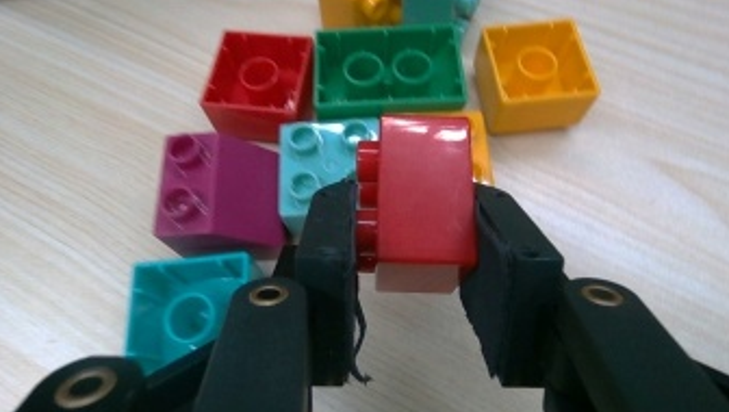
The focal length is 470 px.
i need the depth for the red brick at x=426, y=202 8.1 cm
Do you think point x=678, y=3 or point x=599, y=239 is closer to the camera? point x=599, y=239
I'd like the distance from the camera to point x=7, y=215. 16.2 cm
Estimate, in the real 3D scene, the distance from the red brick at x=426, y=202 to point x=599, y=239. 9.7 cm
What depth does the camera see point x=74, y=328 at? 14.7 cm
What's the range from the camera to point x=697, y=16? 18.7 cm
